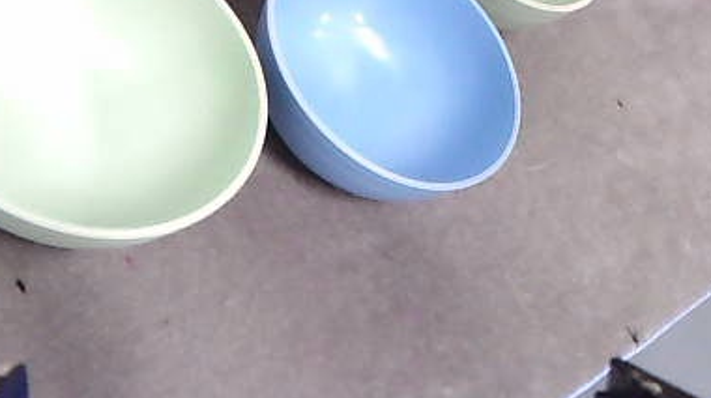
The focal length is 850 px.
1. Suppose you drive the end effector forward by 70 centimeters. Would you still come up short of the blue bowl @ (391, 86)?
Nope.
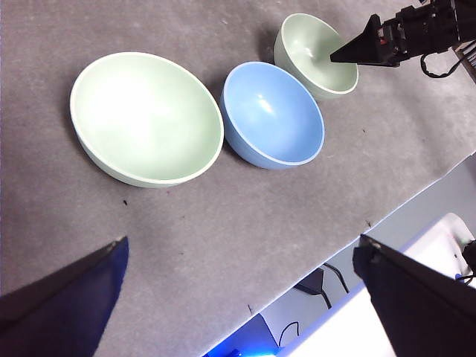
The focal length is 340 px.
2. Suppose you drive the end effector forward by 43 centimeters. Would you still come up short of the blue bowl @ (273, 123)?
Nope.
